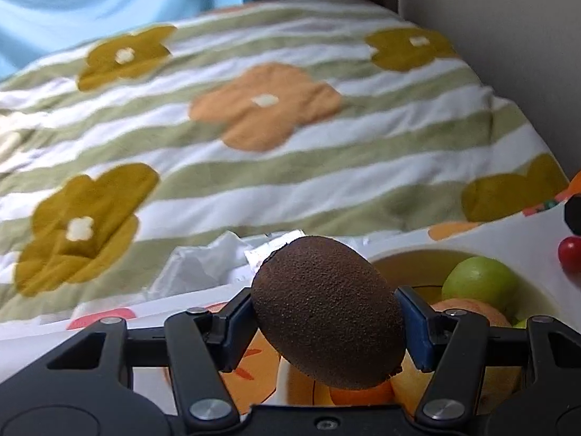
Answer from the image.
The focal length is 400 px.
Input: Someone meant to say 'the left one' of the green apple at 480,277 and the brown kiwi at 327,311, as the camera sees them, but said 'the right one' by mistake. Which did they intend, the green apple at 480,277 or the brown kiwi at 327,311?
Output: The brown kiwi.
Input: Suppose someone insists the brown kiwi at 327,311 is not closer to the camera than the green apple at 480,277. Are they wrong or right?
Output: Wrong.
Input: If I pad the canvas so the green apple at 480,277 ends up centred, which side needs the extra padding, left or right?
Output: Right.
